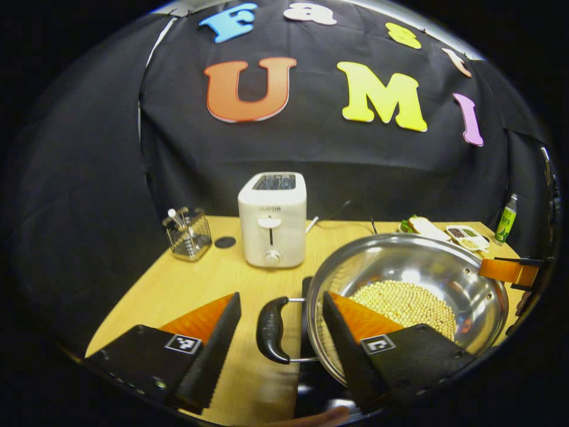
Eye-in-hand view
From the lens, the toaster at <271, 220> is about 30.0cm away.
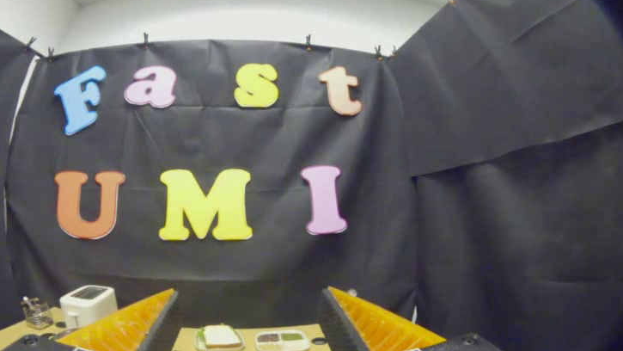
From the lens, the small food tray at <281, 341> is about 71.1cm away.
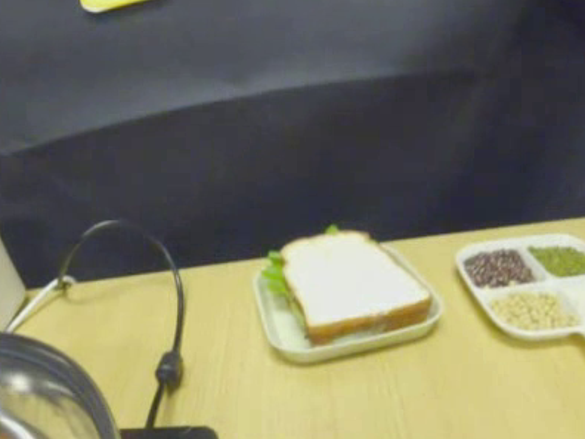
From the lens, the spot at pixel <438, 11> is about 58.0cm away.
